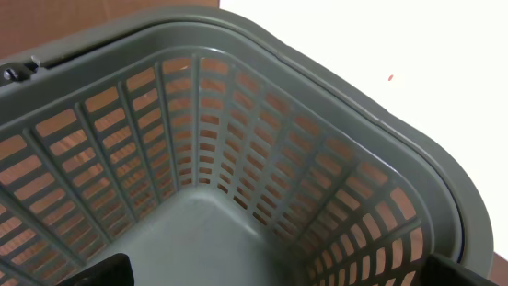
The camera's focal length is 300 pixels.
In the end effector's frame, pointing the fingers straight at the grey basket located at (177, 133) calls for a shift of 10.0 centimetres left and 3.3 centimetres down.
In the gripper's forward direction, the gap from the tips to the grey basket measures 22.0 centimetres.
